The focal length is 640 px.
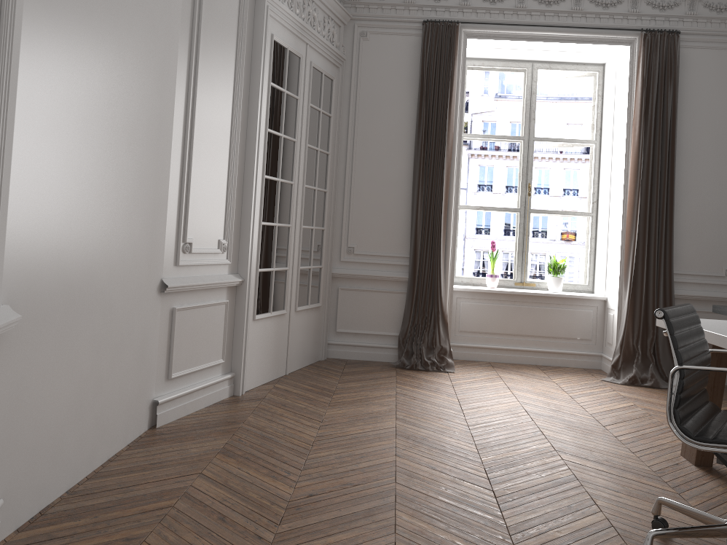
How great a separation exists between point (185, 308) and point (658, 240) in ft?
13.6

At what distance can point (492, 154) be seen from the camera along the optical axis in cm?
932

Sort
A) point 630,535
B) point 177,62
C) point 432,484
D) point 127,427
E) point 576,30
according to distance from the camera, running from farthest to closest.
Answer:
point 576,30 > point 177,62 > point 127,427 > point 432,484 > point 630,535

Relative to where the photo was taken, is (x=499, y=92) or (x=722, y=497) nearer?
(x=722, y=497)

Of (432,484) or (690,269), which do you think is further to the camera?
(690,269)

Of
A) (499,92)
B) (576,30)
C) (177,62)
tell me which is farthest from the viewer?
(499,92)

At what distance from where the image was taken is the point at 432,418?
4151 millimetres

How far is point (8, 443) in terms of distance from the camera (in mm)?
2277

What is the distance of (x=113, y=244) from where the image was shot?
295 cm

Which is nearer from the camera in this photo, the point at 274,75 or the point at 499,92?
the point at 274,75

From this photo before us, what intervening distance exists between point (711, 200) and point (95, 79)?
5263 millimetres

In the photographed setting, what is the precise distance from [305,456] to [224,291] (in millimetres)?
1376

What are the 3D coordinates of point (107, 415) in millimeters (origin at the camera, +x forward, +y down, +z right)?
(3058, 659, -1187)

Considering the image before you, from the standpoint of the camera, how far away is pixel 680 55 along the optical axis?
18.7 ft

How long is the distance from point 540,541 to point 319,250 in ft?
11.4

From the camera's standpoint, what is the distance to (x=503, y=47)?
6082mm

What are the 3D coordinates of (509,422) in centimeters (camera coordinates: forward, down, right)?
(415, 94, 92)

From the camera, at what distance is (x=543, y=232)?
9.30m

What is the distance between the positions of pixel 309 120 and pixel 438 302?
1.95 m

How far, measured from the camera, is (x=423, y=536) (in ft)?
8.26

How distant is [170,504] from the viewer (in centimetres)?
266

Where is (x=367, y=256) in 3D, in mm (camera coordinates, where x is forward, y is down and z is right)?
(5928, -147, 37)

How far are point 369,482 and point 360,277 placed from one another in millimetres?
3018
